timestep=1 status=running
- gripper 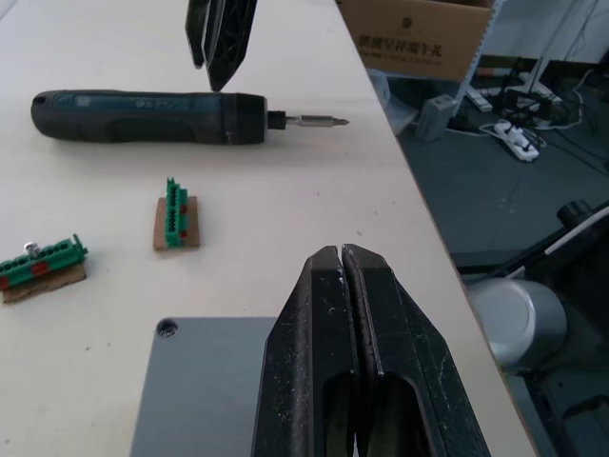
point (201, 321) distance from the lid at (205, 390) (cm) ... 2.8
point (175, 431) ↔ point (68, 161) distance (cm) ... 23.9
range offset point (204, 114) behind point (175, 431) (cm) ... 16.4
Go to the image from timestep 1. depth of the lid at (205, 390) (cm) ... 13.6
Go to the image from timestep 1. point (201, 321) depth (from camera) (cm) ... 15.2
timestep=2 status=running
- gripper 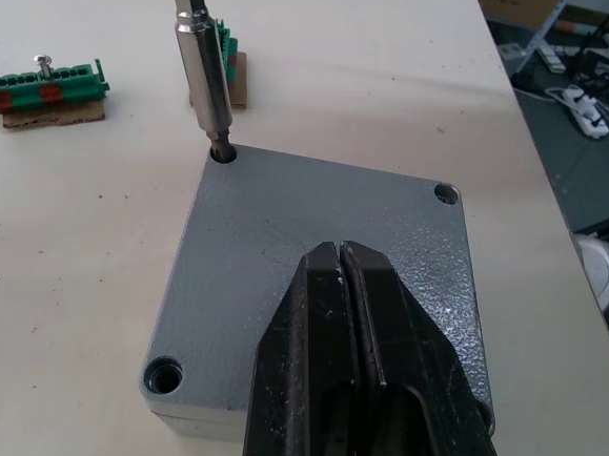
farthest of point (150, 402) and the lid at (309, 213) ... lid at (309, 213)
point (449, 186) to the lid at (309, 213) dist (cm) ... 4.5
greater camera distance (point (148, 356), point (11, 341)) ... point (11, 341)
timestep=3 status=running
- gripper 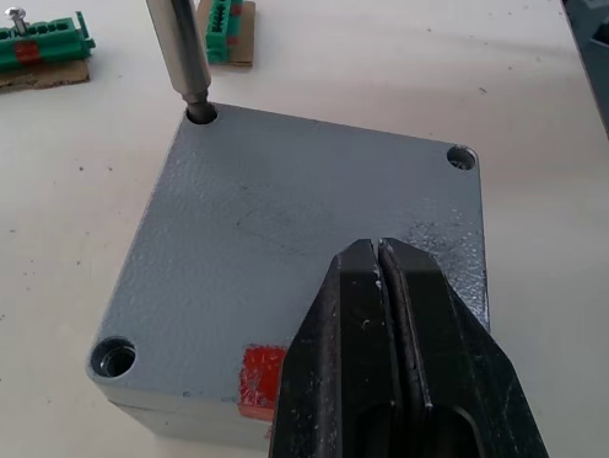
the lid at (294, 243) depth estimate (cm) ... 10.3
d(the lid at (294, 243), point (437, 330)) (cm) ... 4.3
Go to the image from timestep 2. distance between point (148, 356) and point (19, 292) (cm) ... 8.9
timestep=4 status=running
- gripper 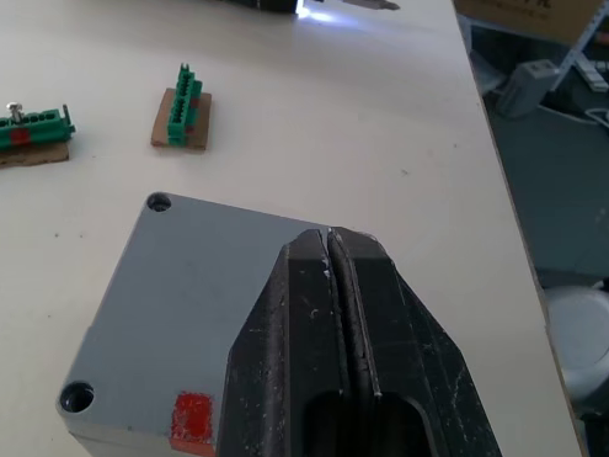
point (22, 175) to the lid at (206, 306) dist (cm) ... 14.2
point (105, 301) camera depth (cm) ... 13.6
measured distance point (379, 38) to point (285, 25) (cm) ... 6.8
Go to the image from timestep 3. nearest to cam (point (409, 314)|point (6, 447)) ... point (409, 314)
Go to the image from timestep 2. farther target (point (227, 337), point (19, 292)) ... point (19, 292)
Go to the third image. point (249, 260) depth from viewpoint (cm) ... 10.2
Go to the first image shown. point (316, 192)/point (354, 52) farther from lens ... point (354, 52)
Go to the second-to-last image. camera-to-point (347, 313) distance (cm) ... 7.3
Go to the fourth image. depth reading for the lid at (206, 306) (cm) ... 14.1
